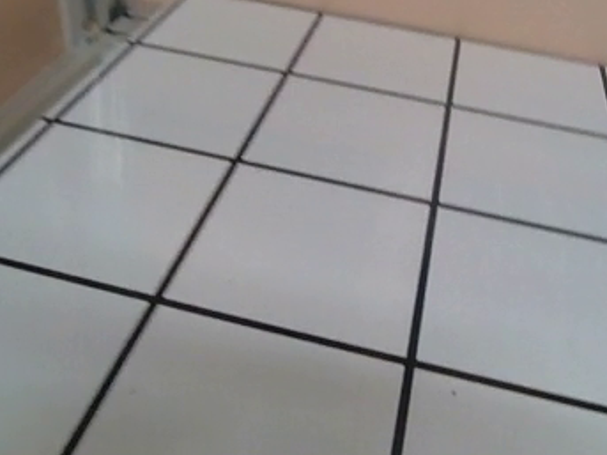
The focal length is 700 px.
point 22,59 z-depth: 46 centimetres.
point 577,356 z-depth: 27 centimetres.
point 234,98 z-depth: 40 centimetres.
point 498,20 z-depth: 47 centimetres.
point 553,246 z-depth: 32 centimetres.
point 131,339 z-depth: 26 centimetres.
